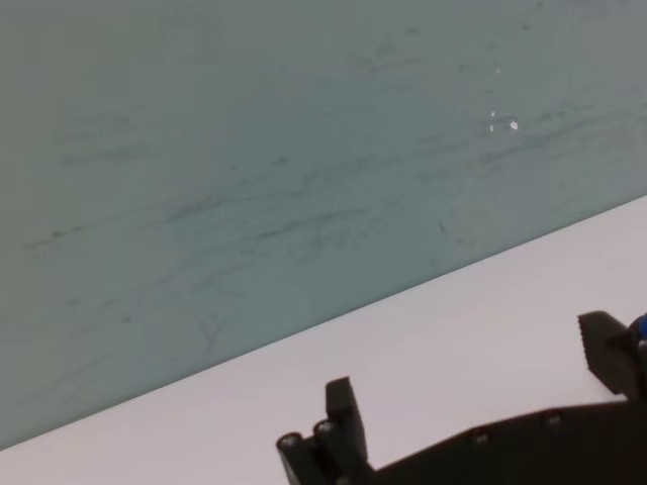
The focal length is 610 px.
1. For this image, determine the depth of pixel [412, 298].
0.602 meters
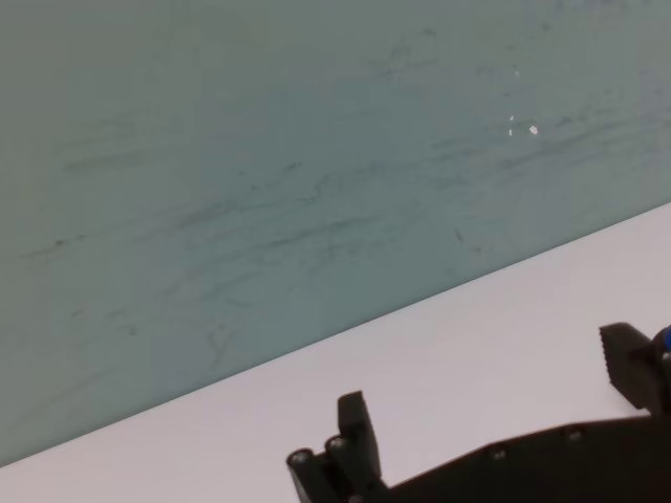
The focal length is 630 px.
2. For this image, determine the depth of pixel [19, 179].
0.498 meters
